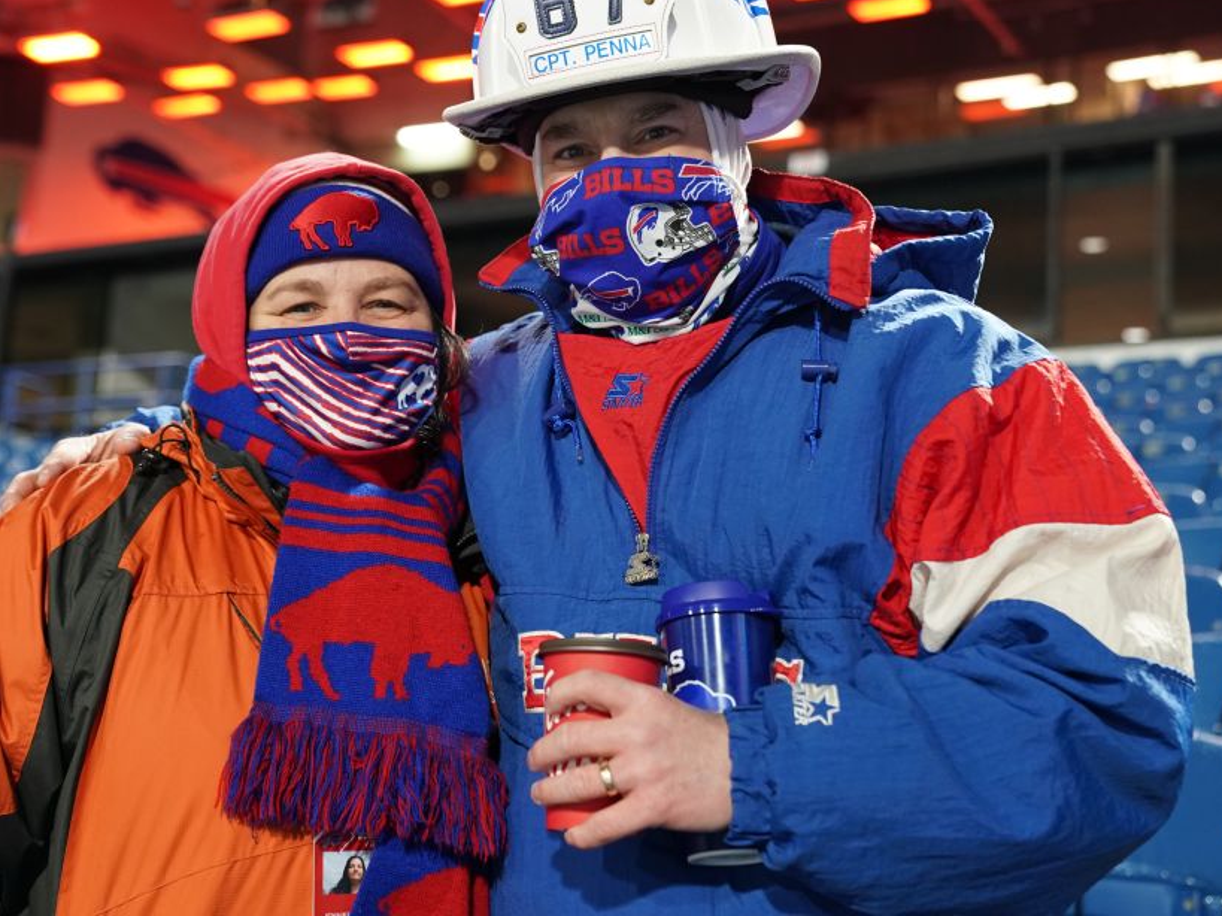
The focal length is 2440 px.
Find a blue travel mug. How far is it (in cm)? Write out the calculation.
Position in the image: (719, 669)
Edge pixels: (719, 581), (719, 867)
Size in pixels = 867 - 581 = 286 px
Real size ≈ 19.9 cm
Depth = focal length * real size / size in pixels = 2440 * 19.9 / 286 = 169.8 cm
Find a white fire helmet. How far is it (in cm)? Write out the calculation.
Position in the image: (621, 18)
Edge pixels: (481, 6), (812, 49)
Size in pixels = sqrt((812 - 481)^2 + (49 - 6)^2) = 334 px
Real size ≈ 26.5 cm
Depth = focal length * real size / size in pixels = 2440 * 26.5 / 334 = 193.6 cm
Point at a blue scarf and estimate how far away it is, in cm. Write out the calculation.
Position in the image: (361, 666)
Edge pixels: (243, 376), (420, 910)
Size in pixels = sqrt((420 - 243)^2 + (910 - 376)^2) = 563 px
Real size ≈ 44.1 cm
Depth = focal length * real size / size in pixels = 2440 * 44.1 / 563 = 191.1 cm
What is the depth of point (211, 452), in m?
2.019
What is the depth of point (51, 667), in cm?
190.1
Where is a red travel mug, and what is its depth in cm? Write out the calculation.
Position in the image: (605, 660)
Edge pixels: (555, 828), (611, 637)
Size in pixels = sqrt((611 - 555)^2 + (828 - 637)^2) = 199 px
Real size ≈ 13.5 cm
Depth = focal length * real size / size in pixels = 2440 * 13.5 / 199 = 165.5 cm
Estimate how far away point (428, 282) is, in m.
2.102
